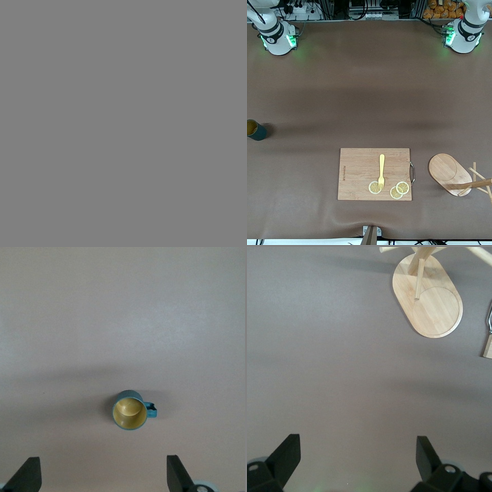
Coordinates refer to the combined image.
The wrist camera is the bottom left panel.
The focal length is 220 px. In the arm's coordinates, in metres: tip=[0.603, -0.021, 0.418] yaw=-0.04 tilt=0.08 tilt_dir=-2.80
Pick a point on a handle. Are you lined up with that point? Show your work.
Handle: at (150, 410)
Going straight down, the gripper lands at: (124, 380)
Gap right in the picture: about 0.068 m
Gap up in the picture: about -0.069 m
Picture right, in the arm's axes = (cos(yaw), sin(yaw)) = (cos(-0.04), sin(-0.04)) = (0.999, -0.040)
Picture up, in the arm's axes = (-sin(yaw), cos(yaw)) = (0.040, 0.999)
Move = gap right * picture right + gap up * picture up = 0.068 * (0.999, -0.040) + (-0.069) * (0.040, 0.999) = (0.065, -0.072) m
Target = tip + move = (0.603, -0.021) + (0.065, -0.072) = (0.668, -0.093) m
Length of the move = sqrt(0.065^2 + (-0.072)^2) = 0.097 m
Lined up (within 0.02 m)? 0.097 >= 0.02, so no
